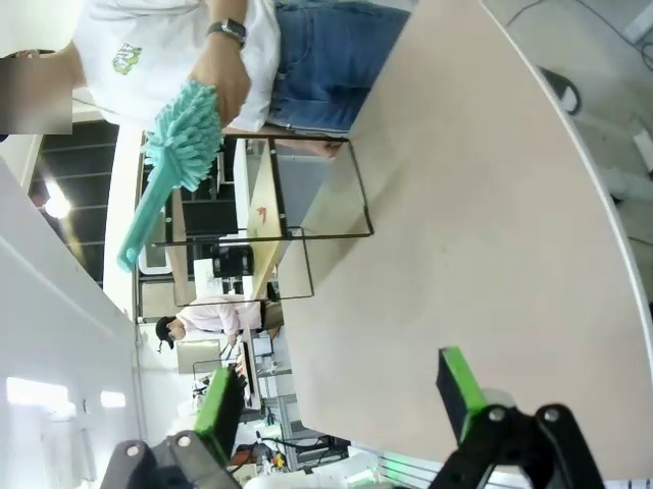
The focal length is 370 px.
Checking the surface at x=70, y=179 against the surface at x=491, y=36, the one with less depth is the surface at x=491, y=36.
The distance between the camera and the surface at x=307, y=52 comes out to 717 mm.
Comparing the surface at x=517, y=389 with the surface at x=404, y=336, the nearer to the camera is the surface at x=517, y=389.
